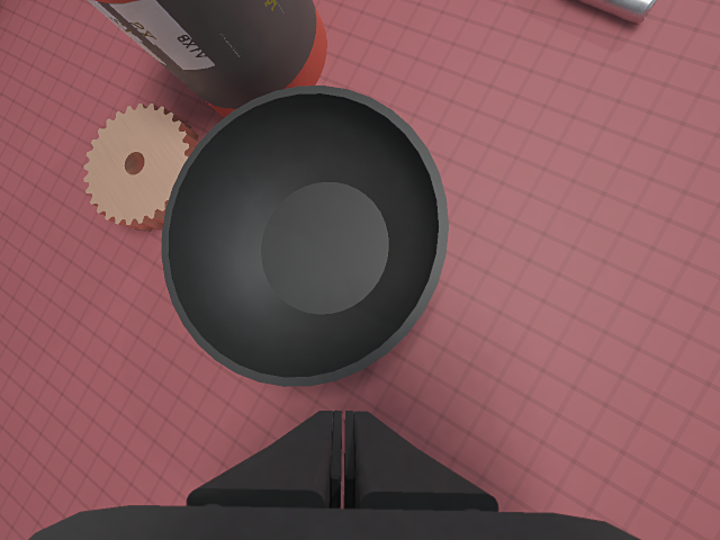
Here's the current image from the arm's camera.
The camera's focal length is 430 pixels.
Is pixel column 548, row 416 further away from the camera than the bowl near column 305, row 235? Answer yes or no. No
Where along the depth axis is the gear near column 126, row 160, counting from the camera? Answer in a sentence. That's 19.6 cm.
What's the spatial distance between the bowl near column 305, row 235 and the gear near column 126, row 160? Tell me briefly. roughly 9.4 cm
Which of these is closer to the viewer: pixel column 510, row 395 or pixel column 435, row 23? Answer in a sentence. Pixel column 510, row 395 is nearer.
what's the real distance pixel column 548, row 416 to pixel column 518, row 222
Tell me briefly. Looks like 7.1 cm.
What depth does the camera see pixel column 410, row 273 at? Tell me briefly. Somewhere near 15.9 cm.
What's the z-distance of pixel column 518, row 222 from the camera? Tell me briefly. Roughly 16.6 cm.
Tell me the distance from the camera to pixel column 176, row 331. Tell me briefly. 19.5 cm.
